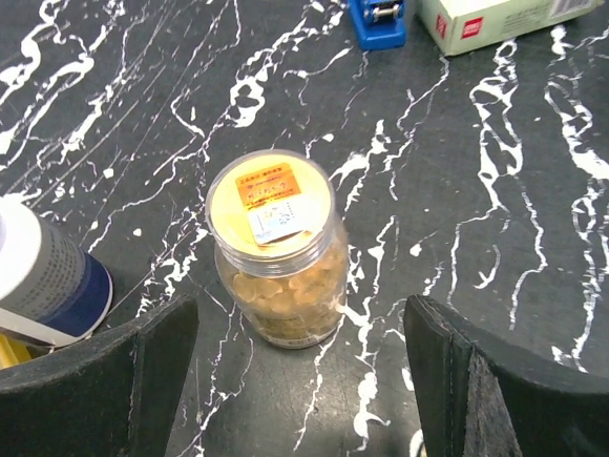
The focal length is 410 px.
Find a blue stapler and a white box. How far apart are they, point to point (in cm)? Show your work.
Blue stapler: at (377, 18), depth: about 26.8 cm
White box: at (463, 25), depth: about 25.8 cm
Gap in the image plane: about 5.4 cm
Depth gap = 26.8 - 25.8 = 1.0 cm
Distance = sqrt(gap in the image plane^2 + depth gap^2) = sqrt(5.4^2 + 1.0^2) = 5.5 cm
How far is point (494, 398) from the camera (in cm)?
7.7
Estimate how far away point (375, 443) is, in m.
0.183
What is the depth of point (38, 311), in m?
0.171
